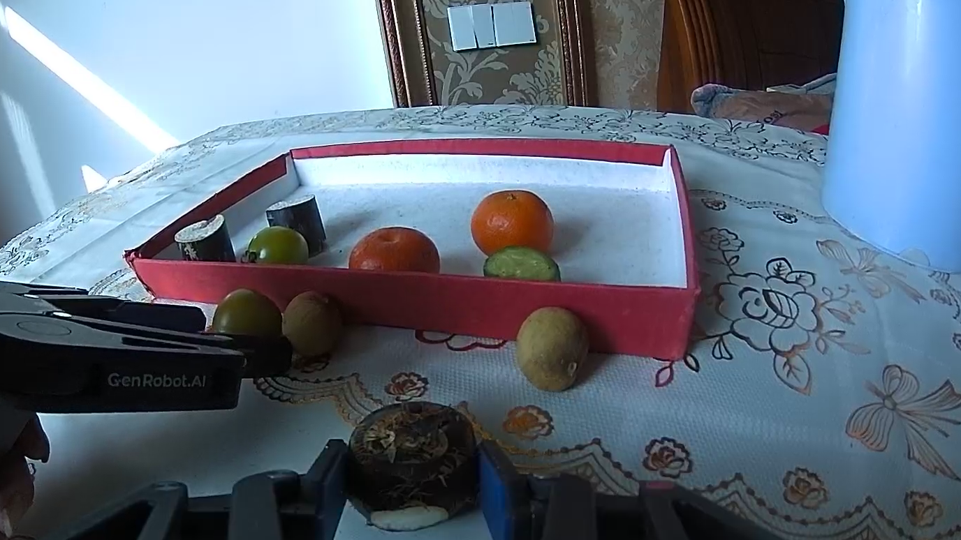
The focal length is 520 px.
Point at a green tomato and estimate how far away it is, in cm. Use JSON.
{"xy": [277, 243], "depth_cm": 28.2}
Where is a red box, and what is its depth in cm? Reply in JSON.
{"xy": [619, 199], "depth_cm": 31.8}
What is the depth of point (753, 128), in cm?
45.0
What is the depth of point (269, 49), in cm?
87.0
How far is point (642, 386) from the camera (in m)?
0.185
